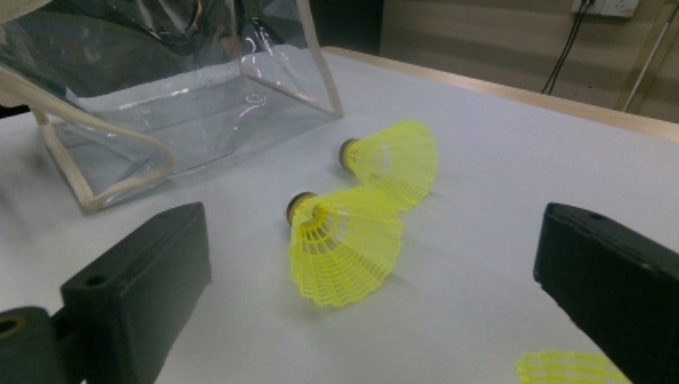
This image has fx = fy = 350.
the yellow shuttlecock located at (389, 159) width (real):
2.3 inches
